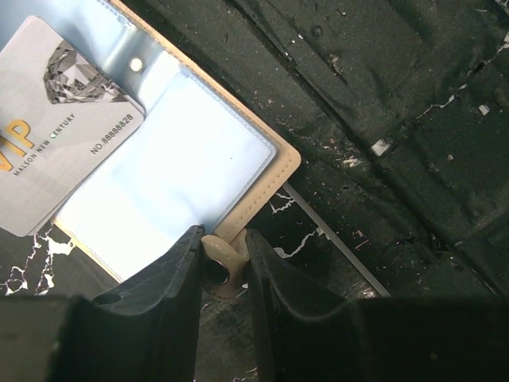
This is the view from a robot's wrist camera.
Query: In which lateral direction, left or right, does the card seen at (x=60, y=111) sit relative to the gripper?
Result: left
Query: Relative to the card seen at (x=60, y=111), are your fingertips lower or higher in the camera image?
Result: lower
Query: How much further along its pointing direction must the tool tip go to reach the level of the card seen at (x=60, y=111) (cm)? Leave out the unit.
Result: 3.5
